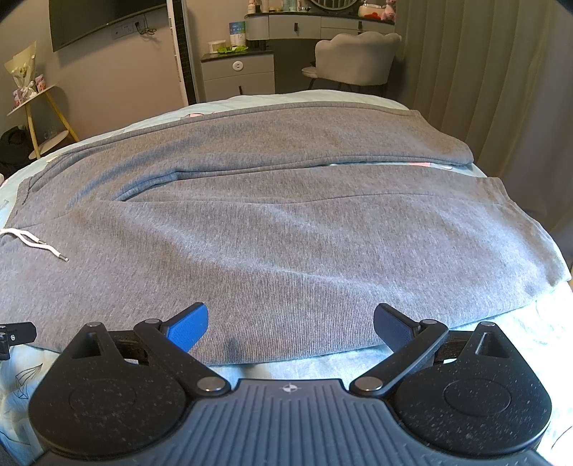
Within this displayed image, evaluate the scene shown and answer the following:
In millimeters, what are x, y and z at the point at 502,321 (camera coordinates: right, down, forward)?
(203, 73, 190)

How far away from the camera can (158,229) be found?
272 mm

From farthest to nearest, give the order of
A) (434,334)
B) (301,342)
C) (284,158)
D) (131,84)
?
(131,84) → (284,158) → (301,342) → (434,334)

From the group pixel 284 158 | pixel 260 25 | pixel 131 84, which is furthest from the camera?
pixel 131 84

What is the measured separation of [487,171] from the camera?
2.799ft

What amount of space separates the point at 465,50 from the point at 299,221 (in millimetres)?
1191

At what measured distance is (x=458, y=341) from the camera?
0.260 feet

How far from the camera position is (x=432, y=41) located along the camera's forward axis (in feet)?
2.909

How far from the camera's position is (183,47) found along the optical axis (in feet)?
3.733

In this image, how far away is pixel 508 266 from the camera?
23.2cm

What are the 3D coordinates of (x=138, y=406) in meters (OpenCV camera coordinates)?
(-0.033, 0.035, 0.044)

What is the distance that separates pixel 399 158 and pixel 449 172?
8.5 centimetres

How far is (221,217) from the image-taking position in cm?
28.2

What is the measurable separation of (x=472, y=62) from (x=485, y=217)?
99.0 cm

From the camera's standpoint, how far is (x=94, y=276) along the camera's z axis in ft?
0.751

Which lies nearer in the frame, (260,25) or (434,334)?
(434,334)

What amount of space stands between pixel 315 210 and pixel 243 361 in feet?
0.590

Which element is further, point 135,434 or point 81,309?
point 81,309

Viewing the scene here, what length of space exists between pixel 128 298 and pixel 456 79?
134.1cm

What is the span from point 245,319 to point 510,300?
0.259 metres

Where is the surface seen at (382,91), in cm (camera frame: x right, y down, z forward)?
(50.7, -84.8, 124.3)

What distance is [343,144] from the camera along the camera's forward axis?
0.386m

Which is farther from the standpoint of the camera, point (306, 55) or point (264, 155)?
point (306, 55)
